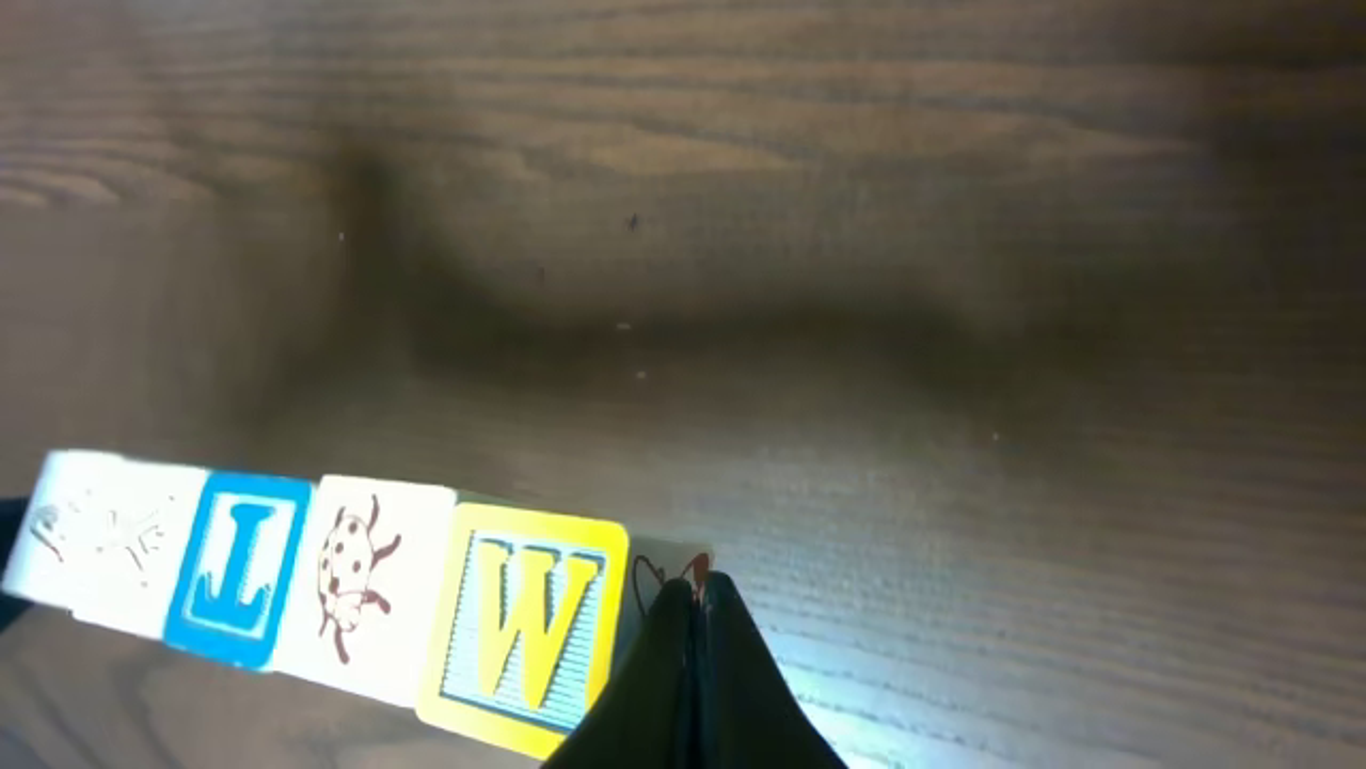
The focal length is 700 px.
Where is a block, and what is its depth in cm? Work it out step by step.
Location: (376, 530)
Edges: (343, 688), (389, 482)
Size in pixels = sqrt((389 - 343)**2 + (688 - 482)**2) = 211 px
Real size ~ 3.0 cm
Distance = focal length * real size / size in pixels = 700 * 3.0 / 211 = 10.0 cm
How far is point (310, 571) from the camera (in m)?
0.107
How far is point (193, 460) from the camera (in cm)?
29.7
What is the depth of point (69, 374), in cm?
33.8
